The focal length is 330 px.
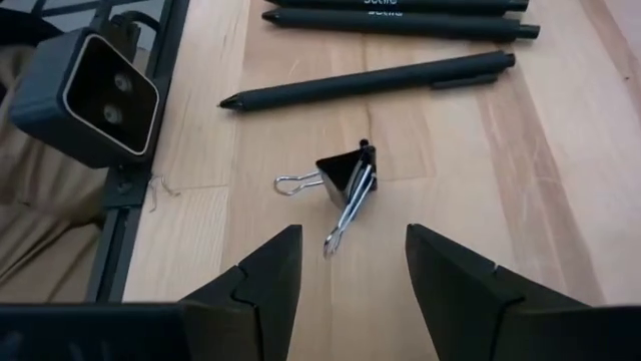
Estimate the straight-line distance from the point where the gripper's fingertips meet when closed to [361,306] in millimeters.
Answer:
30

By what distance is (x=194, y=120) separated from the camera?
0.559 feet

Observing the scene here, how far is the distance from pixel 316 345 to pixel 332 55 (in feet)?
0.454

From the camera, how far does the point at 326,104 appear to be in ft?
0.526

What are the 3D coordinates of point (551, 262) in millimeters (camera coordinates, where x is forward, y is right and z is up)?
(115, 82, -29)

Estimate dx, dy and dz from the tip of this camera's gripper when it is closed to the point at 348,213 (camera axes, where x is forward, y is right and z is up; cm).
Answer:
(1.2, -0.1, 0.7)

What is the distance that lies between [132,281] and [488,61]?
0.184m

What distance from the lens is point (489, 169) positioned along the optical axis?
0.437 feet

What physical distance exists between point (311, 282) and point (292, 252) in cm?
4.5

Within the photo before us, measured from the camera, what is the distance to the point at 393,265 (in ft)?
0.406

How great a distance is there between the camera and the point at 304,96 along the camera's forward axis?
0.521 ft

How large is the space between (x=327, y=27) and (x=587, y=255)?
0.158 m

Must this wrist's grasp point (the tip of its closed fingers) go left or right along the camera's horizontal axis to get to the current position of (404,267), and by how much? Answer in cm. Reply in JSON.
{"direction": "right", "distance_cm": 2.0}

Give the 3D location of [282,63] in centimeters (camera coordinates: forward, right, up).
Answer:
(17.6, -2.2, 6.4)

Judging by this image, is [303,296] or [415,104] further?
[415,104]

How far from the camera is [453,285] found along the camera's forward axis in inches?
2.89

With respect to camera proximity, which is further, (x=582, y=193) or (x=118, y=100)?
(x=118, y=100)

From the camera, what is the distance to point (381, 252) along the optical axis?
12.7cm

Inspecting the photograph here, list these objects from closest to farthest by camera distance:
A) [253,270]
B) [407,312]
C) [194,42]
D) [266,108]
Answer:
1. [253,270]
2. [407,312]
3. [266,108]
4. [194,42]

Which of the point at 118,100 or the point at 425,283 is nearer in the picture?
the point at 425,283

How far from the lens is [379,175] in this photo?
0.460 feet

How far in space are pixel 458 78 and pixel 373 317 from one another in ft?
0.367

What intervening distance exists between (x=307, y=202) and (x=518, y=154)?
90 millimetres

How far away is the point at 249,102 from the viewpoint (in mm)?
161

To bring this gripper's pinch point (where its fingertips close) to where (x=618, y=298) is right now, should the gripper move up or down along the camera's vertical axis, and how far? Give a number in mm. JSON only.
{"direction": "down", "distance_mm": 20}

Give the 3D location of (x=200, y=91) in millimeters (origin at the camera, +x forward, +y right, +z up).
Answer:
(178, -67, 50)

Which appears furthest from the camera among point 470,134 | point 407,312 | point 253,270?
point 470,134
